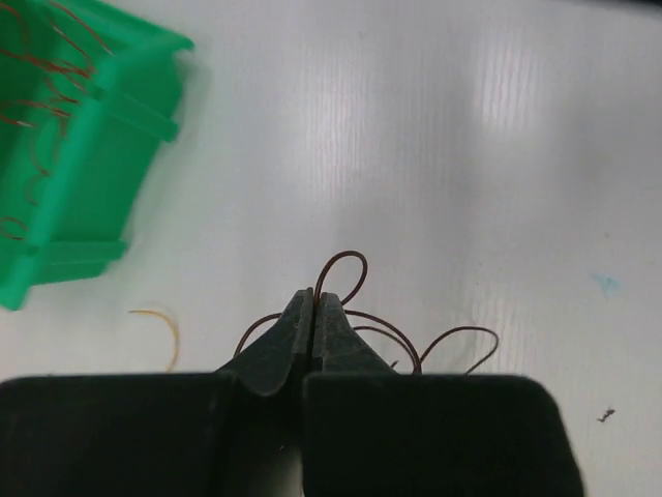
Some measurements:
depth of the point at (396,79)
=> The camera sees the point at (396,79) at a depth of 0.264 m.
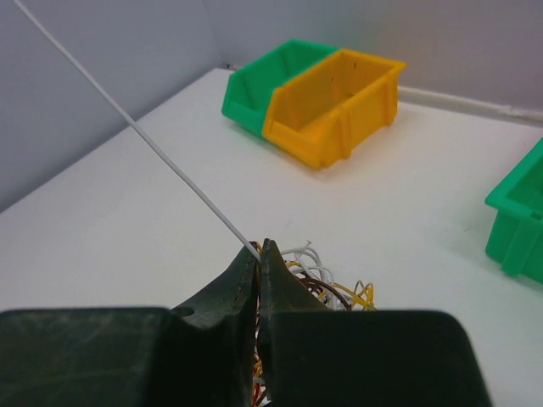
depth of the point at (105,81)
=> The camera sees the point at (105,81) at a depth of 0.665 m.
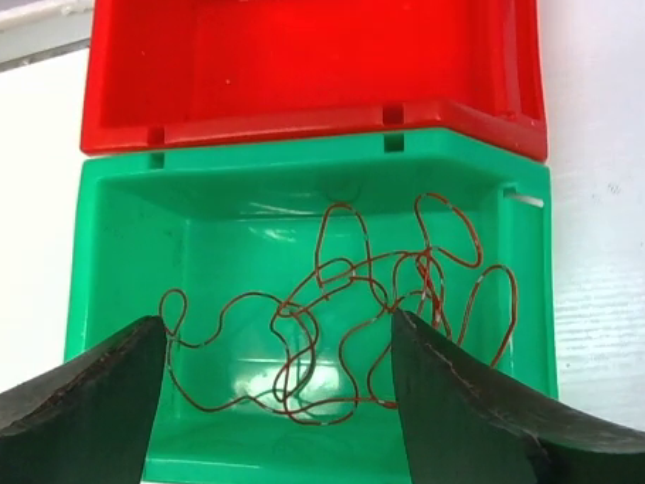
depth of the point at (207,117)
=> The camera sees the point at (207,117) at a depth of 0.296 m.
